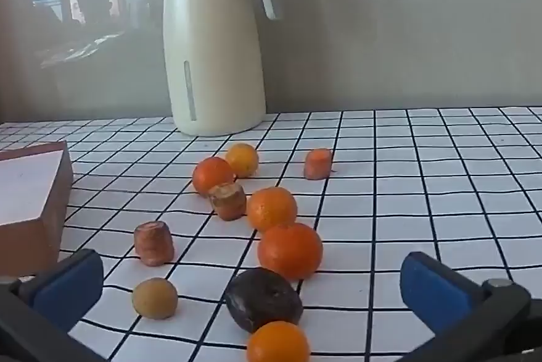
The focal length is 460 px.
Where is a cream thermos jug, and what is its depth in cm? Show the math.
Location: (208, 26)
Endpoints: (163, 31), (256, 31)
Apparent span = 256 - 163 = 93 px
True span ~ 12.6 cm
Depth = focal length * true span / apparent span = 460 * 12.6 / 93 = 62.3 cm
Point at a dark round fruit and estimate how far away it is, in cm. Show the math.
Location: (259, 296)
Endpoints: (227, 305), (295, 291)
Apparent span = sqrt((295 - 227)**2 + (305 - 291)**2) = 69 px
True span ~ 4.0 cm
Depth = focal length * true span / apparent span = 460 * 4.0 / 69 = 26.7 cm
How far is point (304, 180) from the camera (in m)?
0.458
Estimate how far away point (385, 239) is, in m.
0.333
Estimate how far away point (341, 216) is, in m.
0.379
